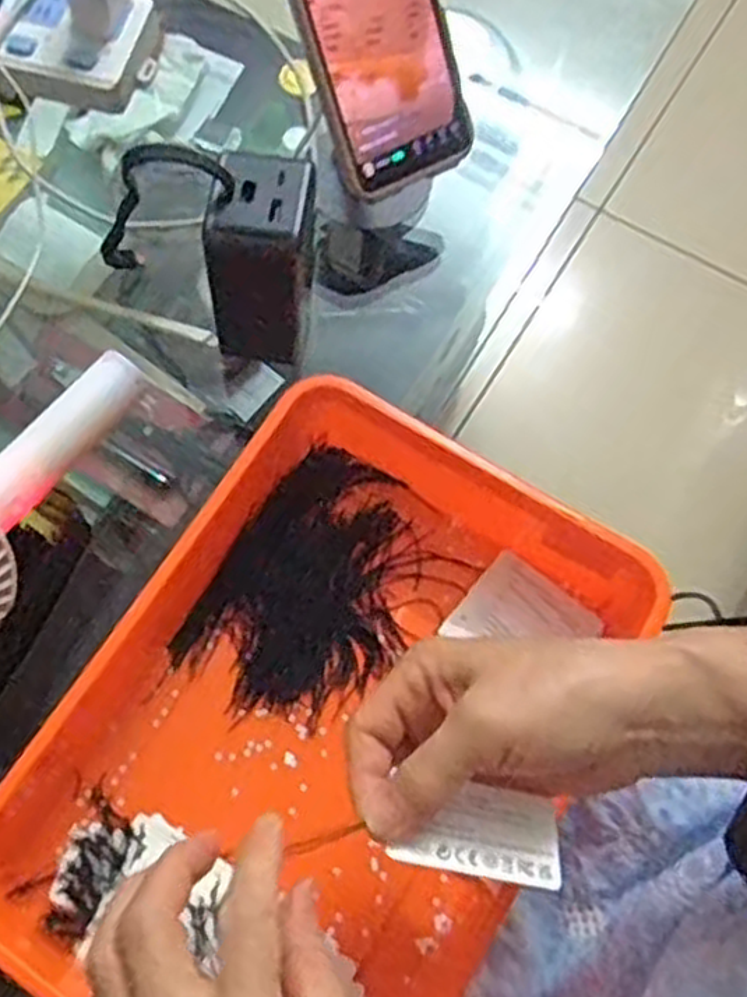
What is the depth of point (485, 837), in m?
0.351
